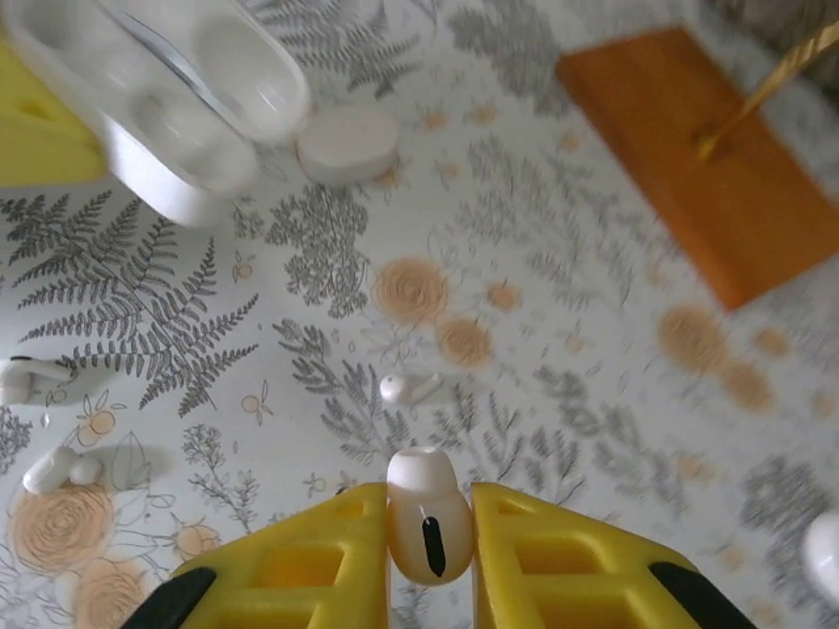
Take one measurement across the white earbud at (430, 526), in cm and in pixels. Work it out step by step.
Physical size ≈ 2.2 cm
Endpoints: (427, 449), (433, 585)
Size in pixels = √((433 − 427)² + (585 − 449)²) = 136 px
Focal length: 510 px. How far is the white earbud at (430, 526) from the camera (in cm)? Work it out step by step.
Depth = focal length × physical size ÷ size in pixels = 510 × 2.2 ÷ 136 = 8.2 cm
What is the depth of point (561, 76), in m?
0.370
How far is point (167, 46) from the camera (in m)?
0.116
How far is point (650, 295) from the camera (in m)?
0.316
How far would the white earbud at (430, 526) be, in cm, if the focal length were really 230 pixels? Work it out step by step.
Depth = focal length × physical size ÷ size in pixels = 230 × 2.2 ÷ 136 = 3.7 cm
